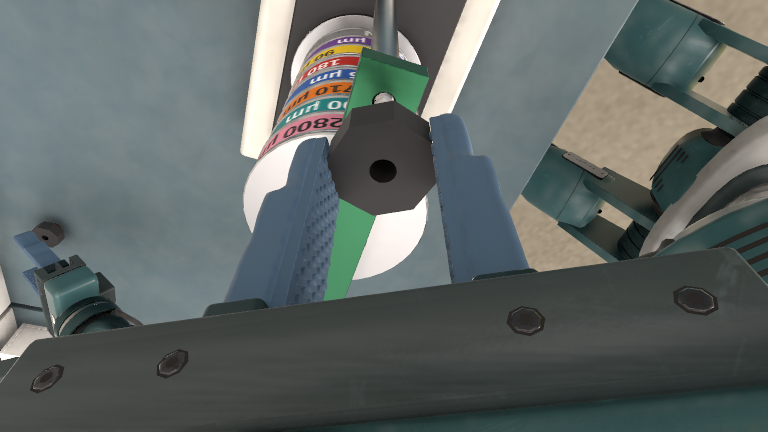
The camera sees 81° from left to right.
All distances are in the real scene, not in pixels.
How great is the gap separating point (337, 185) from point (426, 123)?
35 mm

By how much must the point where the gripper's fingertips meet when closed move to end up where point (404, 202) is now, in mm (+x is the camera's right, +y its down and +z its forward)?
(7, 17, -2)

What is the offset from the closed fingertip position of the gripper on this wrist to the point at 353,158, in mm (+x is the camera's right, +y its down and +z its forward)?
(-9, 3, -12)

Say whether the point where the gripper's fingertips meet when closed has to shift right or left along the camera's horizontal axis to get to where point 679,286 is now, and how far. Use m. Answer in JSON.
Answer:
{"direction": "right", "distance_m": 0.039}

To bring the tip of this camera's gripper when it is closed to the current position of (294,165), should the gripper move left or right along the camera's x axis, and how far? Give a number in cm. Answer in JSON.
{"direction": "left", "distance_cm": 2.7}

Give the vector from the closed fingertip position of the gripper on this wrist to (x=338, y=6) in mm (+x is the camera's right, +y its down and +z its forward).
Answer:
(-39, -159, 235)

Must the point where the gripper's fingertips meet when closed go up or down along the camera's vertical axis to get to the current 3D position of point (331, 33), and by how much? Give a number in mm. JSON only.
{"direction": "up", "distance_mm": 137}

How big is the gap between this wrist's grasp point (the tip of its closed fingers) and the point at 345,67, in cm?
17.8

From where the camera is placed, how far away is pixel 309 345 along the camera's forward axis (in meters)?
0.06

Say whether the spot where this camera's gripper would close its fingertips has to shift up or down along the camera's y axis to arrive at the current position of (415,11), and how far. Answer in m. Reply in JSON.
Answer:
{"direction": "up", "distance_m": 0.155}

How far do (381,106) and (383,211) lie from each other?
3.5 centimetres

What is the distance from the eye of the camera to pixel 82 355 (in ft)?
0.23

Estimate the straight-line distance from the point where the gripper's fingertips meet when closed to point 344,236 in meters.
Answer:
0.09

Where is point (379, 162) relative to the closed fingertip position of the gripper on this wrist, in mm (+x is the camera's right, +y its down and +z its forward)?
(-1, 3, 3)

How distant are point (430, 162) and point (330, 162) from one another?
3.1cm

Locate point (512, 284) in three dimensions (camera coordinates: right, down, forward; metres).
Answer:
(0.018, 0.010, 0.064)

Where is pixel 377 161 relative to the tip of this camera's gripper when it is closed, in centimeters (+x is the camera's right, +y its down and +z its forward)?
(-0.2, 0.3, 0.3)

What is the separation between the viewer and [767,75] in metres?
0.57

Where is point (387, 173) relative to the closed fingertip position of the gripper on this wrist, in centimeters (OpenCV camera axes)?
(0.1, 0.7, -0.2)

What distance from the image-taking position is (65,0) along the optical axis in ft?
1.48
